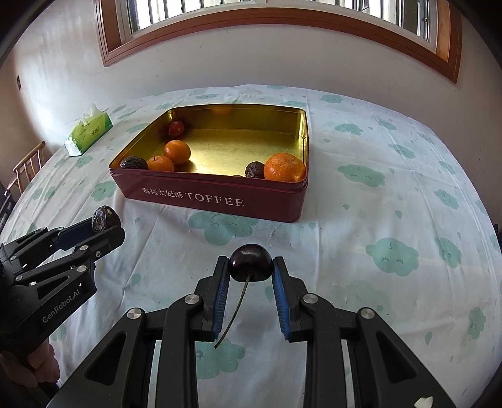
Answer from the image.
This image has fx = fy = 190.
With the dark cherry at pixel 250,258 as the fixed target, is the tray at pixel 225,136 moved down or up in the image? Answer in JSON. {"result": "down"}
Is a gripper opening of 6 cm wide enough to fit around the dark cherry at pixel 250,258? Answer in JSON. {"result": true}
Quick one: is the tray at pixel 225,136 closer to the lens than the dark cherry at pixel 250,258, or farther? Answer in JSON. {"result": "farther"}
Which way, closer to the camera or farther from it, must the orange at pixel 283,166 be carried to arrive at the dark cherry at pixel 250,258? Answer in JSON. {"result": "closer"}
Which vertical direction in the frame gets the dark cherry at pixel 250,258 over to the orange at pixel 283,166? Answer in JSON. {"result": "up"}
